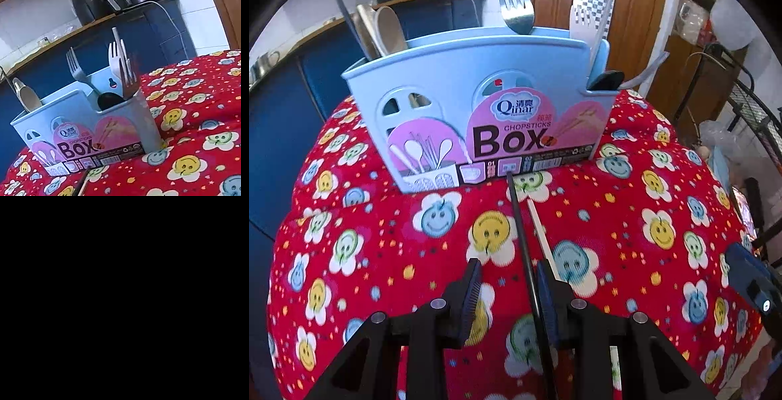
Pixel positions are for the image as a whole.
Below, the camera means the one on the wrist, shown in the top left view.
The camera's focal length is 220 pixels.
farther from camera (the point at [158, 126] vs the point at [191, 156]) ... point at [158, 126]
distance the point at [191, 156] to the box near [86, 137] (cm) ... 13
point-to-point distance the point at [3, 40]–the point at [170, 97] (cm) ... 126
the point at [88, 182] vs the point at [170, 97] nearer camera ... point at [88, 182]
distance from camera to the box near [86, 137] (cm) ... 26
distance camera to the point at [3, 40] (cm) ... 122
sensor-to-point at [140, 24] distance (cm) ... 125
